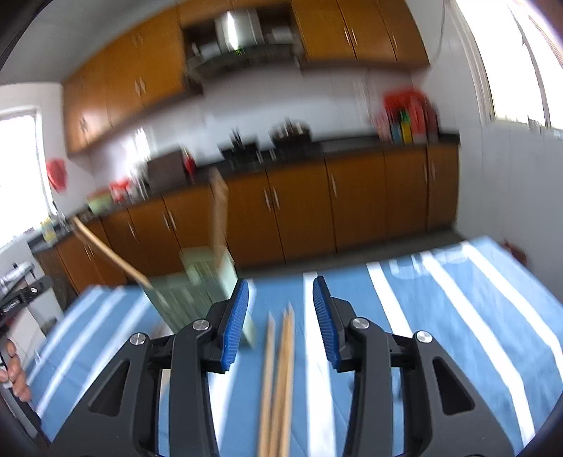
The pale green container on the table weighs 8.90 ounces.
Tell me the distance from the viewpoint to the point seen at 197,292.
25.5 centimeters
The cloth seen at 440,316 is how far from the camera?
26.4 centimeters
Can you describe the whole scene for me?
A table covered in a blue and white striped cloth stands in a kitchen, with a pale green container and several thin wooden sticks on it. Dark gripper fingers reach in from the bottom of the picture. Behind the table are brown wooden cabinets, a dark countertop with various items on it, and a range hood on the wall.
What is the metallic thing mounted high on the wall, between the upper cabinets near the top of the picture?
A range hood
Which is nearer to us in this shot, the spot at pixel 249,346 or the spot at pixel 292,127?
The spot at pixel 249,346
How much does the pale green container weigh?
8.90 ounces
